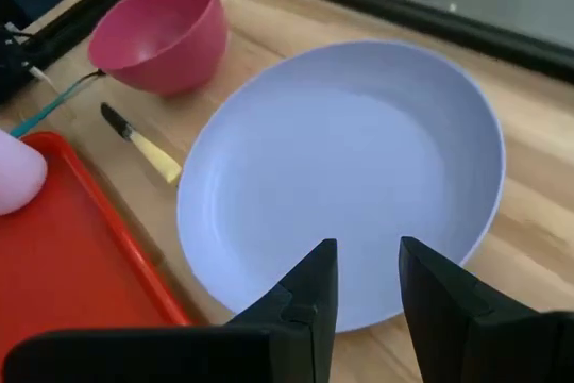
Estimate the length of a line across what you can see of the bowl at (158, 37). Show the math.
Real size ~ 14.2 cm
Edge pixels: (88, 47), (224, 47)
Size in pixels = 224 - 88 = 136 px
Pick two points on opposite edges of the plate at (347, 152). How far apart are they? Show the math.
Real size ~ 24.3 cm
Edge pixels: (206, 288), (473, 82)
Size in pixels = sqrt((473 - 206)**2 + (288 - 82)**2) = 337 px
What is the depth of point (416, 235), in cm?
24.7
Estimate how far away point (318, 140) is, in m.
0.314
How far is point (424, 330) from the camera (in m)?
0.080
